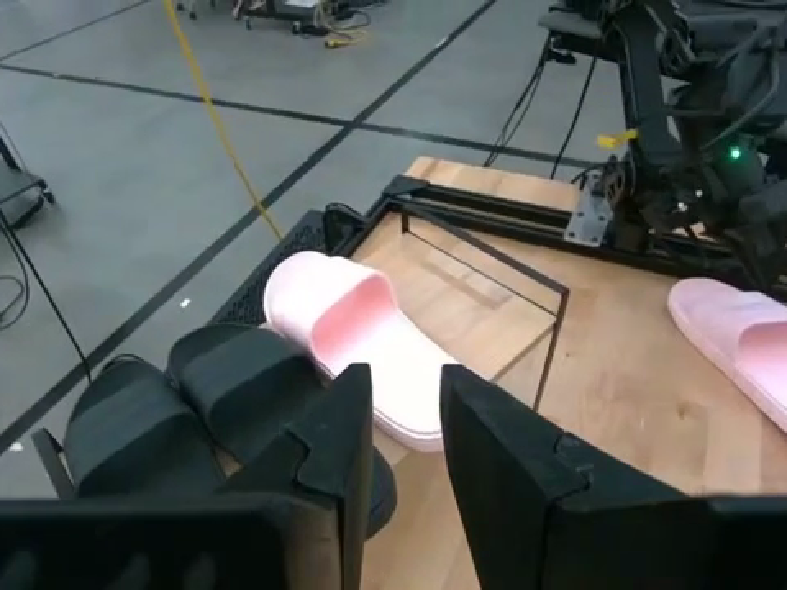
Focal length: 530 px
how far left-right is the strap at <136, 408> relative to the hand Best guess: 172 mm to the left.
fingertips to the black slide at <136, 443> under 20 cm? no
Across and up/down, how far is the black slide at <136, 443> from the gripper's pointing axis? The gripper should go 162 mm to the left and 157 mm down.
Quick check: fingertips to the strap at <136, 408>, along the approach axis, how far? Around 232 mm forward.
